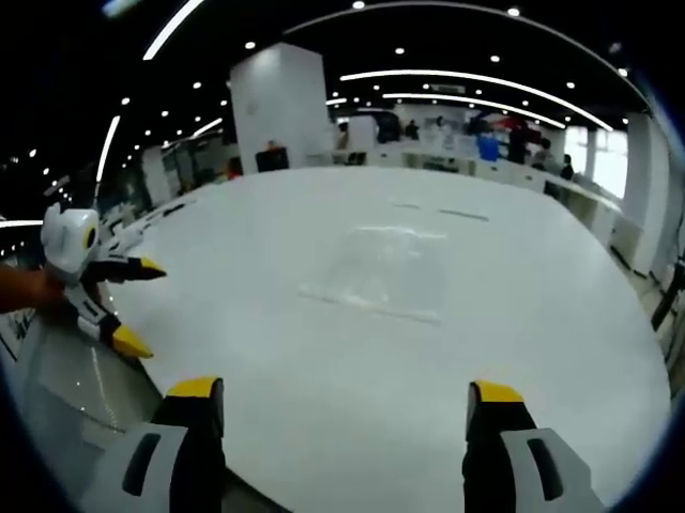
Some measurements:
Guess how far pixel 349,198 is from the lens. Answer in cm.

61.4

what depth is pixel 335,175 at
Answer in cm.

93.5

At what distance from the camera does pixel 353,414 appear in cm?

15.1

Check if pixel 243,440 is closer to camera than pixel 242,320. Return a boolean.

True

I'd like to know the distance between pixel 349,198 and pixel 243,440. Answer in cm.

60.1

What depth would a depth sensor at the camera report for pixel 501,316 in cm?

21.3

